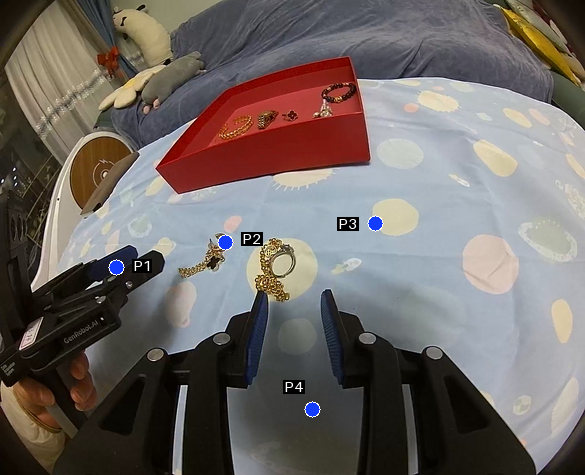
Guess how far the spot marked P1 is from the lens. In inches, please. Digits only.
6.5

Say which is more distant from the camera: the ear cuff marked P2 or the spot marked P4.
ear cuff marked P2

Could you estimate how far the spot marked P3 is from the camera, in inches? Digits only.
6.0

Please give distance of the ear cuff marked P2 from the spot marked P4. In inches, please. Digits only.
5.7

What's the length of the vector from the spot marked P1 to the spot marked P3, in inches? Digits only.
9.0

